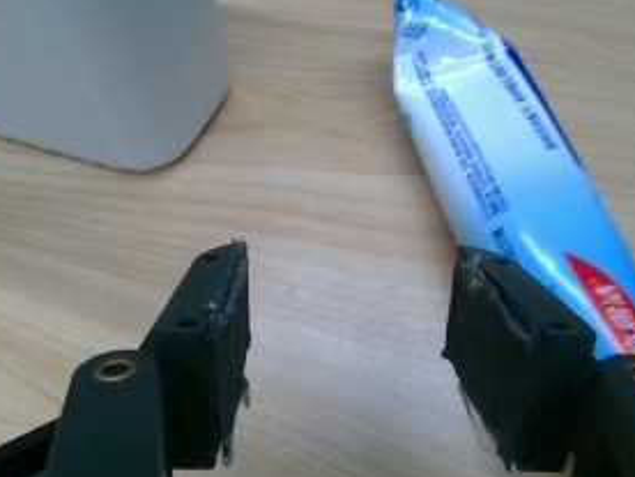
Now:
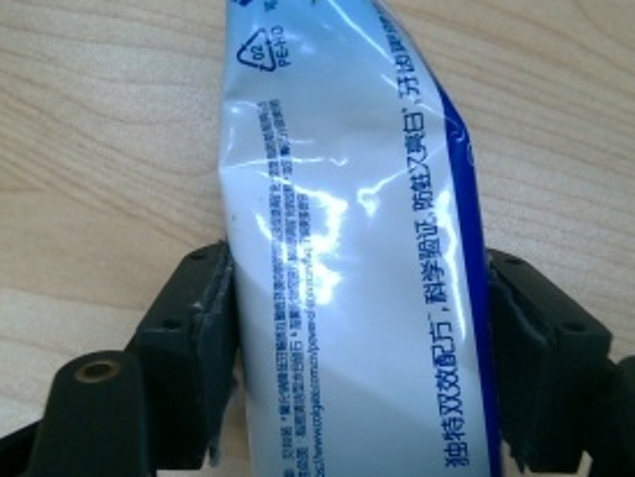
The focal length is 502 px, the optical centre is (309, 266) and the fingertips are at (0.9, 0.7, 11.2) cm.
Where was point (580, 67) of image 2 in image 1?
[571, 66]
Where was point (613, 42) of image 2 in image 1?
[585, 56]
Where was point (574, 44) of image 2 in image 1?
[564, 58]
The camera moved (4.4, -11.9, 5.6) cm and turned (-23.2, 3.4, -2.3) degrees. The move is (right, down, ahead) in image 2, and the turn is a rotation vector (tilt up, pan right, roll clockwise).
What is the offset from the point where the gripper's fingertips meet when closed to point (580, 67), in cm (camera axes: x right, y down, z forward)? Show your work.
Match in image 1: (571, 66)
Lens distortion: small
Without the rotation = (571, 66) rotated by (23.2, -3.4, 2.3) degrees = (619, -205)
Parallax in y = -205 - 67 = -272 px
Pixels from centre = -205 - 266 = -471 px
Depth = (focal length * move down - pixels from centre * move ahead) / parallax = (502 * (-11.9) - (-471) * 5.6) / (-272) = (-5973.8 - (-2637.6)) / (-272) = -3336.2 / (-272) = 12.3 cm
Right of the camera = (x - centre x) * depth / focal length = (580 - 309) * 12.3 / 502 = 6.6 cm
Down from the camera = (y - centre y) * depth / focal length = (67 - 266) * 12.3 / 502 = -4.9 cm
From the fingertips = (right, down, depth) - fingertips = (6.6, -4.9, 12.3) - (0.9, 0.7, 11.2) = (5.7, -5.6, 1.1) cm
Between the fingers? no
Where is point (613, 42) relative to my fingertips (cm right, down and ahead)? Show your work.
Match in image 1: (585, 56)
Lens distortion: small
Without the rotation = (585, 56) rotated by (23.2, -3.4, 2.3) degrees = (640, -220)
Parallax in y = -220 - 42 = -262 px
Pixels from centre = -220 - 266 = -486 px
Depth = (focal length * move down - pixels from centre * move ahead) / parallax = (502 * (-11.9) - (-486) * 5.6) / (-262) = (-5973.8 - (-2721.6)) / (-262) = -3252.2 / (-262) = 12.4 cm
Right of the camera = (x - centre x) * depth / focal length = (613 - 309) * 12.4 / 502 = 7.5 cm
Down from the camera = (y - centre y) * depth / focal length = (42 - 266) * 12.4 / 502 = -5.5 cm
From the fingertips = (right, down, depth) - fingertips = (7.5, -5.5, 12.4) - (0.9, 0.7, 11.2) = (6.6, -6.2, 1.2) cm
Between the fingers? no
